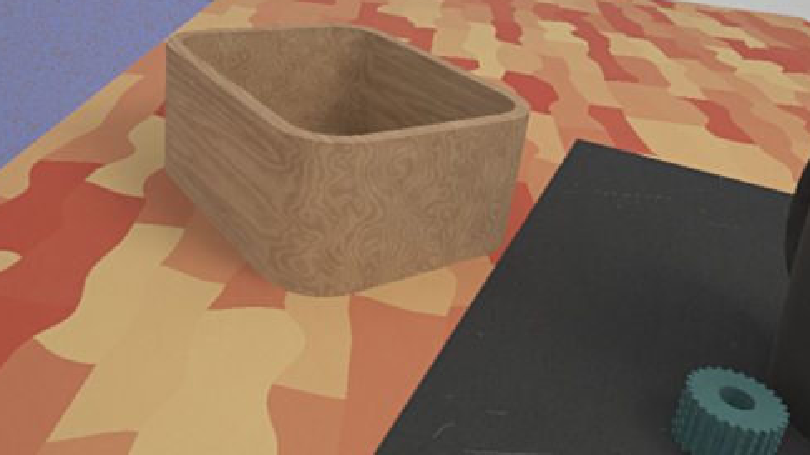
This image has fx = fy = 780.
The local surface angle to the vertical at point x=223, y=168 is 0°.
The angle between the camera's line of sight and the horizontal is 28°.
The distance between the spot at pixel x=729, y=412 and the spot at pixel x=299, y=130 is 19.8 cm.
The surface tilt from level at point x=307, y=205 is 90°.
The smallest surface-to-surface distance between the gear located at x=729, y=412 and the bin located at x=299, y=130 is 12.7 cm.
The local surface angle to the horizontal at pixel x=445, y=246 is 90°.
